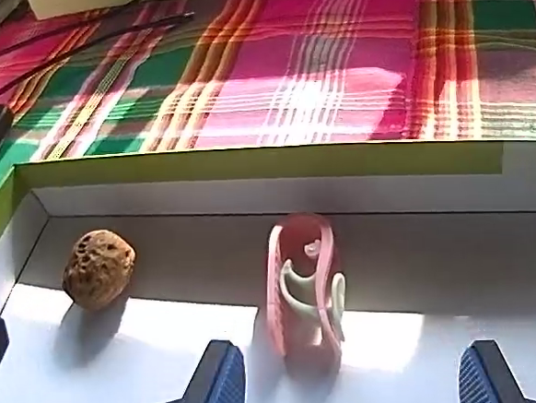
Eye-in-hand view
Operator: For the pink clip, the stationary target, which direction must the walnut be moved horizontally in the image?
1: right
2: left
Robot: 1
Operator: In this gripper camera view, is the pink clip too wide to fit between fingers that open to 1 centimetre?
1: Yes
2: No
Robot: 1
